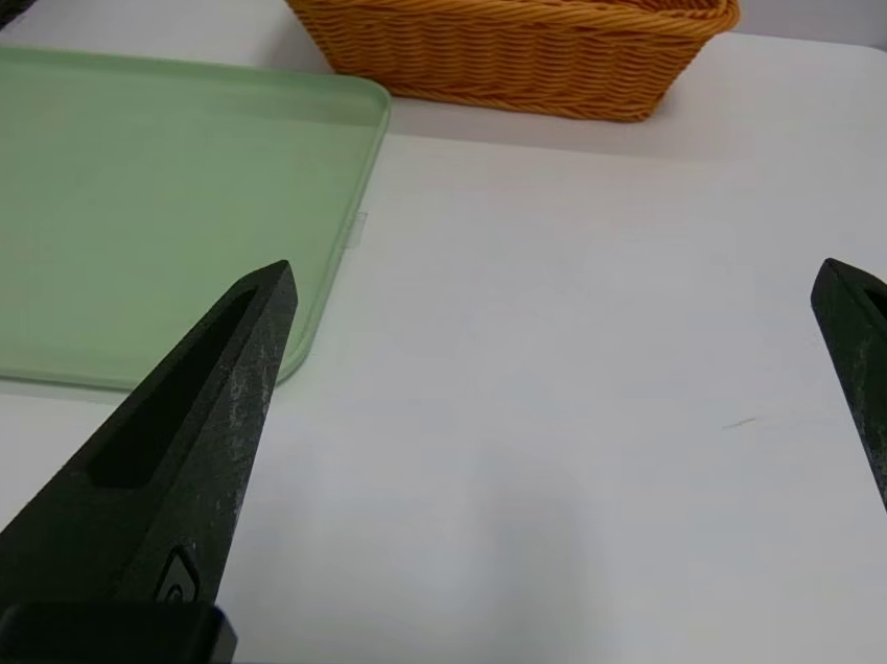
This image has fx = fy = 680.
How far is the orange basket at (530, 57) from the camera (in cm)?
42.0
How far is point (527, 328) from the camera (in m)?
0.337
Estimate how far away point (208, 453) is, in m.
0.082
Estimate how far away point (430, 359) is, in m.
0.320
